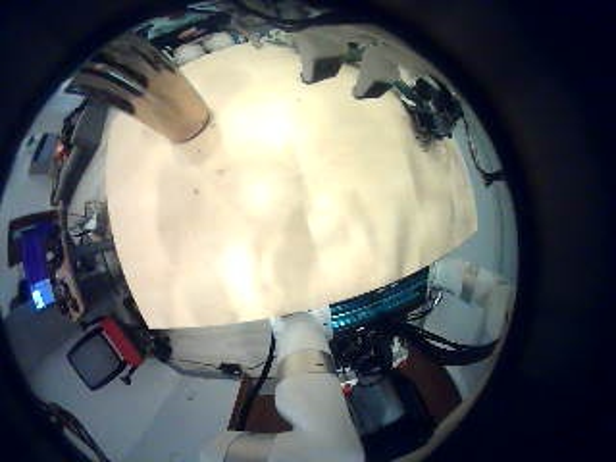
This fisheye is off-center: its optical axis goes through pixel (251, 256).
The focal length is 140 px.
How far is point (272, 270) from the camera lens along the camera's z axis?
25.4 centimetres

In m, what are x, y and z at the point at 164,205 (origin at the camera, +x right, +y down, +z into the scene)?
(-0.185, -0.107, 0.259)

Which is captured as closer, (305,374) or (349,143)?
(305,374)

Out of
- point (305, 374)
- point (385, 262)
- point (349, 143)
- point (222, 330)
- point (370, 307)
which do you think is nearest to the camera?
point (305, 374)

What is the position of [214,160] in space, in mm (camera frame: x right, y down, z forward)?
(-72, -175, 228)

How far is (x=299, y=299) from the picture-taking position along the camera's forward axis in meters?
0.258

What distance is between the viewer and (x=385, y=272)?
219mm

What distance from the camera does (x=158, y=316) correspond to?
33.3 cm

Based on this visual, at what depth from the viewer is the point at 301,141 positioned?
0.199m

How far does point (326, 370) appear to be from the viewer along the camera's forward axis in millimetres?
154

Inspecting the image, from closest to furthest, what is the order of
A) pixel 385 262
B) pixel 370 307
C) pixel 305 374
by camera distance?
pixel 305 374
pixel 385 262
pixel 370 307

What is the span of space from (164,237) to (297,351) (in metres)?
0.330

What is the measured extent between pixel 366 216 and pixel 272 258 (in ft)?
0.613

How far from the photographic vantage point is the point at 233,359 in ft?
3.884

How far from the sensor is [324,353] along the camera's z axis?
0.187 meters

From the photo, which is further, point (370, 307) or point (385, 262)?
point (370, 307)

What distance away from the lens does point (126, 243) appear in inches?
11.76

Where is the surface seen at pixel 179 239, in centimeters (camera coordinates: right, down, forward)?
(-14.9, -3.4, 27.0)

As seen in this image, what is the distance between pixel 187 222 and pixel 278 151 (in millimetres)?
210

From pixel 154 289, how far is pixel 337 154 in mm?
486

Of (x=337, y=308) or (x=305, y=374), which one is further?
(x=337, y=308)

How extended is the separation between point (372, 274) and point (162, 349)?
1.856m

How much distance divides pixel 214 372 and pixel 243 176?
1819 mm
